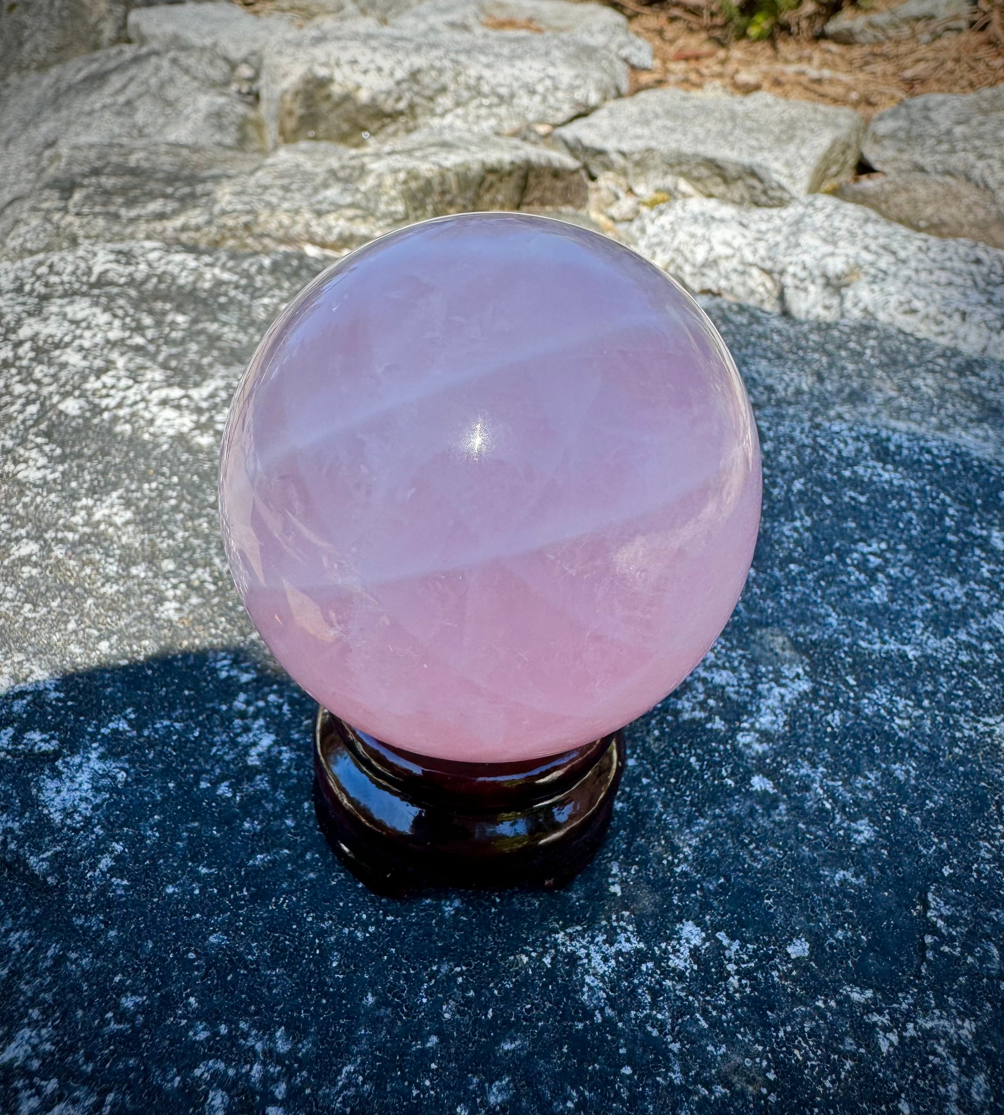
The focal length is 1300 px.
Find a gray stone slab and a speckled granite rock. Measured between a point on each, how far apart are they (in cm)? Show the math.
Gray stone slab: pixel (719, 145), depth ~ 76.4 cm
Speckled granite rock: pixel (431, 82), depth ~ 80.3 cm
Difference across the image ~ 17.8 cm
Depth difference = 80.3 - 76.4 = 3.9 cm
Distance = sqrt(difference across the image**2 + depth difference**2) = sqrt(17.8**2 + 3.9**2) = 18.2 cm
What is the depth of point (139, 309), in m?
0.59
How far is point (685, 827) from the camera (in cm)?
44.2
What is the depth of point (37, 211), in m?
0.65
